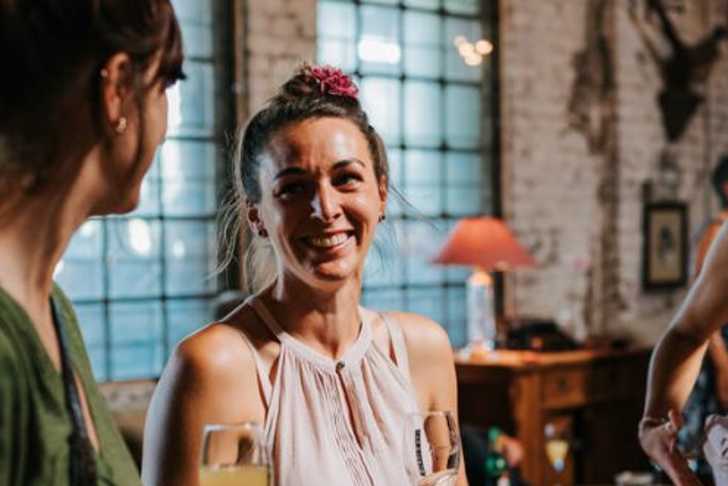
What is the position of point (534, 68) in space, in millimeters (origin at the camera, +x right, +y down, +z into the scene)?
(937, -955, 7188)

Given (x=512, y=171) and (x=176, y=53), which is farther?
(x=512, y=171)

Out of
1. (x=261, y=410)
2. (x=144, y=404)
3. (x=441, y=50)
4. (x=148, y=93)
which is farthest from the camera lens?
(x=441, y=50)

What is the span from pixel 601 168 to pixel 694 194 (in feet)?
2.91

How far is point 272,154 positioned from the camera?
7.05ft

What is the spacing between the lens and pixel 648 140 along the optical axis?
7736mm

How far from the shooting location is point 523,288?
703 centimetres

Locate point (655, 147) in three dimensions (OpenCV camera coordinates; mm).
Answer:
(1739, -570, 7778)

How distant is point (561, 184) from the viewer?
23.9ft

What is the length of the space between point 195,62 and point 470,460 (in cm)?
221

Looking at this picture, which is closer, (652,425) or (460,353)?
(652,425)

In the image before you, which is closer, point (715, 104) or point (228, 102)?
point (228, 102)

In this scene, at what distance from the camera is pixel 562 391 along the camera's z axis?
20.7 feet

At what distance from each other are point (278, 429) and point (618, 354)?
16.3 feet

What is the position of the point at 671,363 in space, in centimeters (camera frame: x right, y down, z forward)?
(58, 23, 245)

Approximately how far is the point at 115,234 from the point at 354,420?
388 cm

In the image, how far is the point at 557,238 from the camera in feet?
23.7

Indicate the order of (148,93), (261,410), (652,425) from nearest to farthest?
(148,93) → (261,410) → (652,425)

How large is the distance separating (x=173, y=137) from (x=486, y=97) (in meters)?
1.94

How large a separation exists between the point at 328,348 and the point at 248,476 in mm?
598

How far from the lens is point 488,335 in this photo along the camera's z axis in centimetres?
650

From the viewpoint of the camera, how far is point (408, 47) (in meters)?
6.83

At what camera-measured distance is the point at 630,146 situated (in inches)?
300
